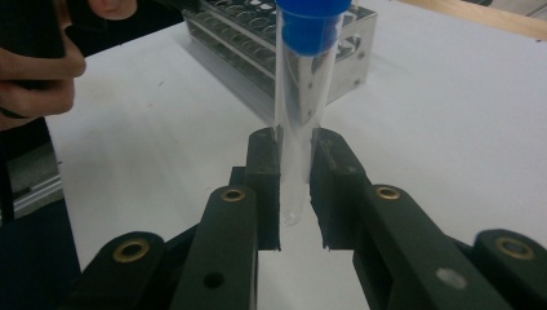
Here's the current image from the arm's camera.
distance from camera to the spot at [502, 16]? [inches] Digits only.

16

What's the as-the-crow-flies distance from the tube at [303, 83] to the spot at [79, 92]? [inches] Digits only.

15

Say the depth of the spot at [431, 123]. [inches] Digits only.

10

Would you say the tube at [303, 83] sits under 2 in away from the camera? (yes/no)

No.

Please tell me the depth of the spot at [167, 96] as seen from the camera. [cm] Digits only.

33

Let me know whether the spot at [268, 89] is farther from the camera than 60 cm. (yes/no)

No.

